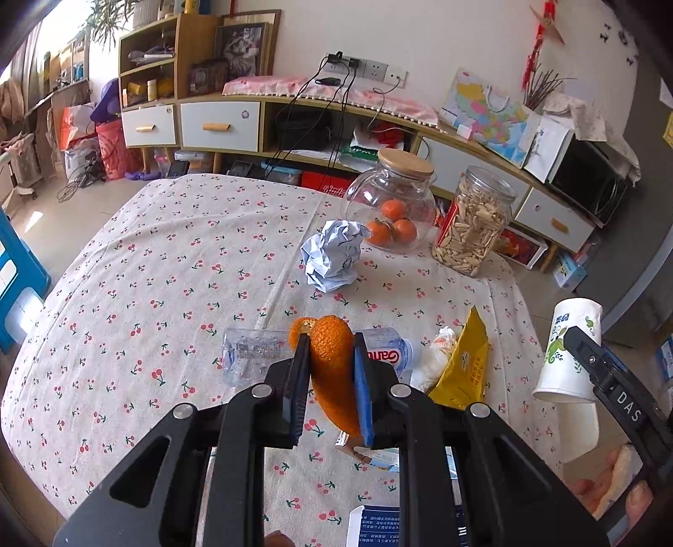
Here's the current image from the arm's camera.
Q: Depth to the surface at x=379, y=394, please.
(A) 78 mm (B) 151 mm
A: A
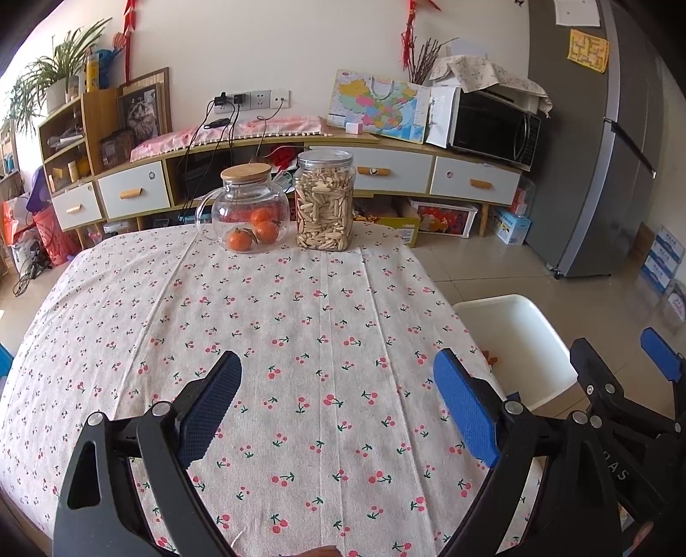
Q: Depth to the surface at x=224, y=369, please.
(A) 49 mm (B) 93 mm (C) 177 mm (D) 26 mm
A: B
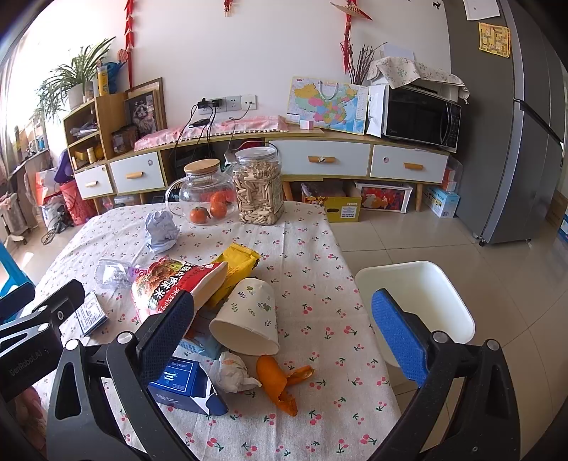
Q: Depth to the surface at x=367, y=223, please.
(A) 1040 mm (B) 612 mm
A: A
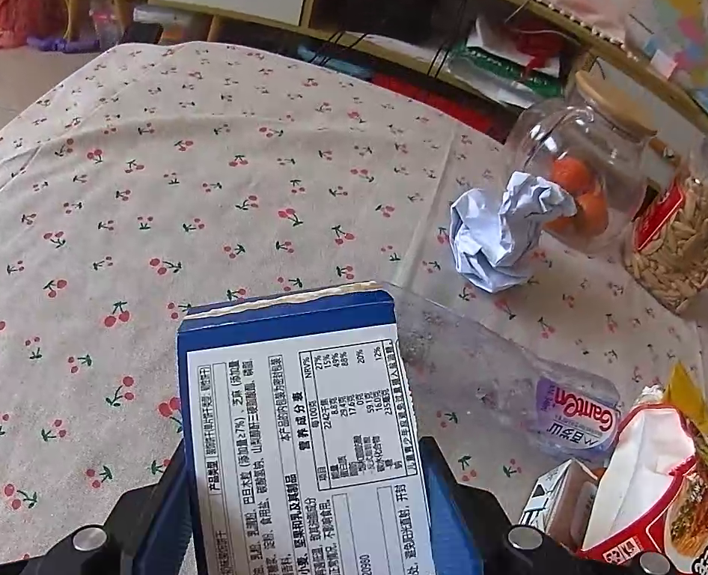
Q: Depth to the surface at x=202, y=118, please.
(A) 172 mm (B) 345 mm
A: B
